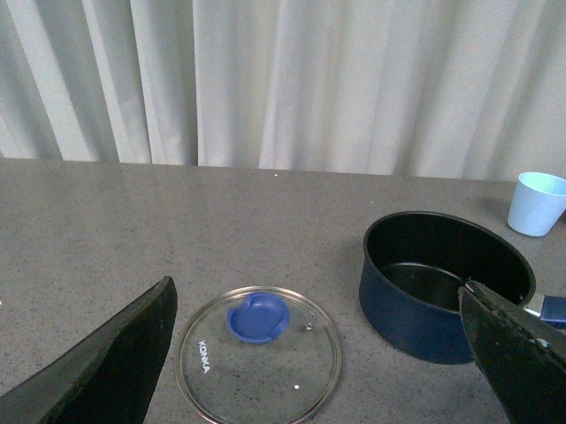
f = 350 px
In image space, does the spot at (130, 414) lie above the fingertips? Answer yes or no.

no

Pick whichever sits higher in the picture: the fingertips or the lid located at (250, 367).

the fingertips

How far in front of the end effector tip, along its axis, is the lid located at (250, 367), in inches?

5.7 inches

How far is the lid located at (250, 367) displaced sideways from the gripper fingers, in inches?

left 1.5 inches

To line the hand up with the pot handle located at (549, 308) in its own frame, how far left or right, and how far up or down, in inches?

right 9.4 inches and down 6.5 inches

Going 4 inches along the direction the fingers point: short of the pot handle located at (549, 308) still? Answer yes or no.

yes

